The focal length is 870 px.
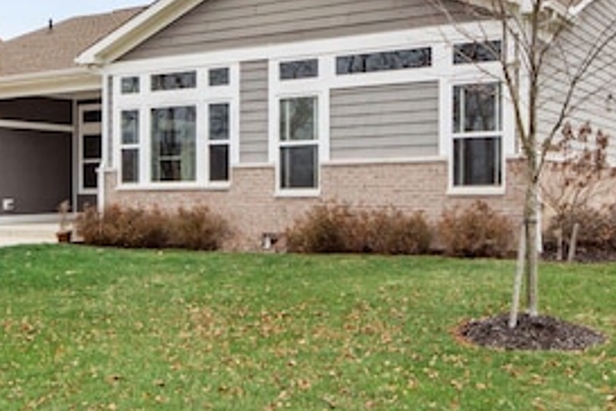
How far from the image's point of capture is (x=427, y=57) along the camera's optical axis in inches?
556

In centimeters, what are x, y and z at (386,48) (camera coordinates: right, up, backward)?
(133, 266, -1448)

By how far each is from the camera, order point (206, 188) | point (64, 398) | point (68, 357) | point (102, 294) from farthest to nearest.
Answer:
point (206, 188), point (102, 294), point (68, 357), point (64, 398)

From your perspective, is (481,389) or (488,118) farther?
(488,118)

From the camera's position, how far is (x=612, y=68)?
17.6 metres

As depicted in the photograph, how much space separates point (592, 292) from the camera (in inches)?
404

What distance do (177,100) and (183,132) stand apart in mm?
638

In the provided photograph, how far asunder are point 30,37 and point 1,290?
1363 centimetres

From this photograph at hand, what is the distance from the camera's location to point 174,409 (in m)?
6.16

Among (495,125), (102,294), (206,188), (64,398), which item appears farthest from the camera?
(206,188)

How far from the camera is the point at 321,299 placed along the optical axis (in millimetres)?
10177

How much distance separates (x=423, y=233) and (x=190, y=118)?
17.6 feet

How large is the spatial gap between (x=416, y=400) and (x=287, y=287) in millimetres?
4870

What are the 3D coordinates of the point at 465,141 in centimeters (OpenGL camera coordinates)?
(255, 106, -1404)

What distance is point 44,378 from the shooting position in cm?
708

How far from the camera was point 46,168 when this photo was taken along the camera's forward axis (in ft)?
74.4

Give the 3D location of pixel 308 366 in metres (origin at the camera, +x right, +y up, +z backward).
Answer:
(0.00, -1.28, -7.17)

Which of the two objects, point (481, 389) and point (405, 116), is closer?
point (481, 389)

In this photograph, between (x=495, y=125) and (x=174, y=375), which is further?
(x=495, y=125)

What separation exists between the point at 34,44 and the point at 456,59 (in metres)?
12.8

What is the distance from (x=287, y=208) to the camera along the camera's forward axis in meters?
15.6

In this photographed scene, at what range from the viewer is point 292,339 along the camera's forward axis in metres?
8.15

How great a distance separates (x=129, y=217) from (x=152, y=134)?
5.87ft
